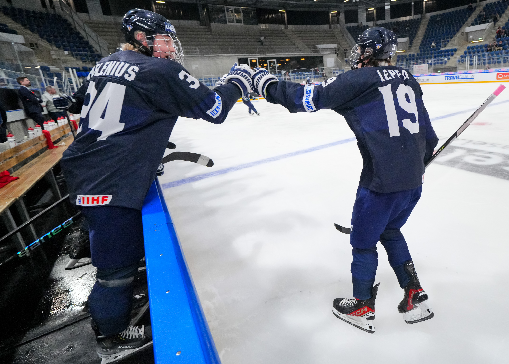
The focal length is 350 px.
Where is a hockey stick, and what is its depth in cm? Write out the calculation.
Pixel: (451, 137)
Edges: (340, 231), (505, 87)
Span in the image = sqrt((505 - 340)^2 + (231 - 87)^2) = 219 px
True span ≈ 131.9 cm
Depth = focal length * true span / span in the image = 350 * 131.9 / 219 = 210.8 cm
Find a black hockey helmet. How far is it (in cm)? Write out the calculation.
Pixel: (150, 32)
Edges: (124, 15), (183, 53)
Span in the image = sqrt((183 - 124)^2 + (53 - 15)^2) = 70 px
True span ≈ 33.7 cm
Depth = focal length * true span / span in the image = 350 * 33.7 / 70 = 168.5 cm
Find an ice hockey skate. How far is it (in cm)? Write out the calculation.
Pixel: (126, 336)
Edges: (101, 361), (149, 311)
Span in the image = sqrt((149 - 101)^2 + (361 - 311)^2) = 69 px
True span ≈ 33.5 cm
Depth = focal length * true span / span in the image = 350 * 33.5 / 69 = 169.9 cm
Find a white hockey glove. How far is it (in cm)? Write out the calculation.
Pixel: (241, 77)
Edges: (233, 64), (250, 91)
Span in the image = sqrt((250 - 233)^2 + (91 - 64)^2) = 32 px
True span ≈ 17.0 cm
Depth = focal length * true span / span in the image = 350 * 17.0 / 32 = 185.9 cm
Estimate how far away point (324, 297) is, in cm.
186.4
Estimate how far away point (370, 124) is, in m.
1.53
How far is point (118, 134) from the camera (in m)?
1.50
